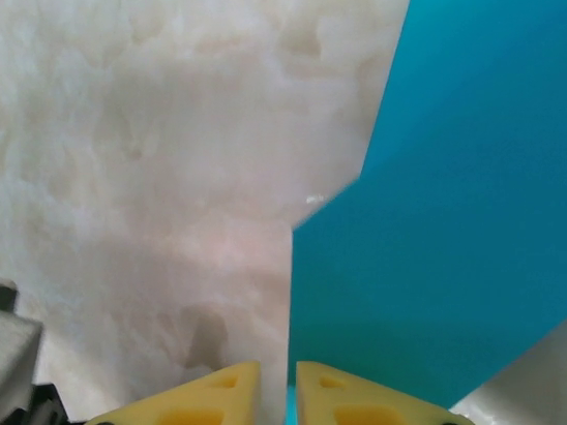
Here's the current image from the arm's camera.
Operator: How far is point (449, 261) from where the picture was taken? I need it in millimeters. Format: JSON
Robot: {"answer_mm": 92}
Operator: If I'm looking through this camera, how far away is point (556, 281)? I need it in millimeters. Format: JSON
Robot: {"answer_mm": 84}
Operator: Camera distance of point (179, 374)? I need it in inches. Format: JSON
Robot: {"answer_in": 6.3}
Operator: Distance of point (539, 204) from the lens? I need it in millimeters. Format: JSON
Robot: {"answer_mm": 85}
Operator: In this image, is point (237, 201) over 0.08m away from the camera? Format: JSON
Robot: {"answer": true}
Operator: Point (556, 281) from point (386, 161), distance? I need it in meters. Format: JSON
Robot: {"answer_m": 0.044}
